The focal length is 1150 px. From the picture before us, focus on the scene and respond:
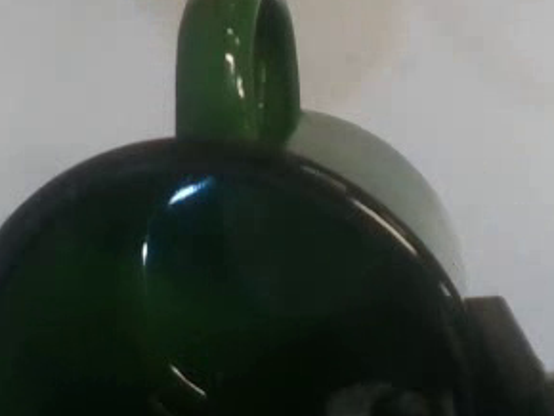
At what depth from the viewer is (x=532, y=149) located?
38.4cm

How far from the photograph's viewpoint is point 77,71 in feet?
1.320

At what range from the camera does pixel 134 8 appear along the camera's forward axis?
15.80 inches

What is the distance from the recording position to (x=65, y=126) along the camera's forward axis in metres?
0.402

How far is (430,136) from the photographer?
0.388 metres

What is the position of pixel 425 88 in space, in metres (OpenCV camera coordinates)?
(0.050, -0.040, 0.389)

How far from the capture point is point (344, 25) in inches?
15.46

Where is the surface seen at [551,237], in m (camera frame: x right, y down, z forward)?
(0.089, 0.010, 0.382)

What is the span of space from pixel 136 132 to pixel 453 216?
0.368 feet

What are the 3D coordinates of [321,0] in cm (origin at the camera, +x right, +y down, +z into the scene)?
(1.5, -7.1, 39.4)

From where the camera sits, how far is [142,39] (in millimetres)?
400

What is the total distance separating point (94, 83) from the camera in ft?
1.317

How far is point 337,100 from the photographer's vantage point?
0.391 meters
